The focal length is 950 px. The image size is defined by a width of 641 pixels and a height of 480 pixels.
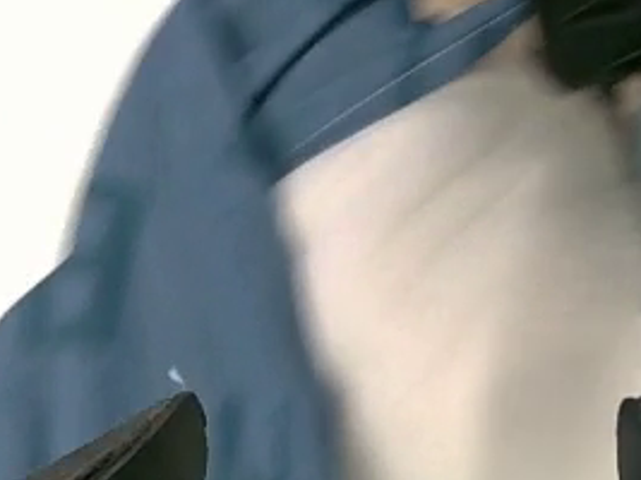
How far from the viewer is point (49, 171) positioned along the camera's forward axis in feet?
1.873

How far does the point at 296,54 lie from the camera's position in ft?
1.095

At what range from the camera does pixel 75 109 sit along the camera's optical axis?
56.8cm

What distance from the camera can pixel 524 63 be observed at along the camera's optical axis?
31.4cm

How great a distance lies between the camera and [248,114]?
34.4 centimetres

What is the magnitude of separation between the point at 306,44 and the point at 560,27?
99mm

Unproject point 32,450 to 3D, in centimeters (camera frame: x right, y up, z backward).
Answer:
(-10.5, -7.8, -35.9)

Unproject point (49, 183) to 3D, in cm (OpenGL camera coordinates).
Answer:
(-15.4, 3.1, -57.0)

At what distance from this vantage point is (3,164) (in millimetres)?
586

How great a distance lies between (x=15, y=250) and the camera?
575mm

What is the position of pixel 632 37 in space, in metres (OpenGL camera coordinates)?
(0.085, 0.055, -0.252)

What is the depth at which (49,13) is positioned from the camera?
1.915ft

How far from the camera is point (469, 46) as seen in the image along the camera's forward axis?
0.299m
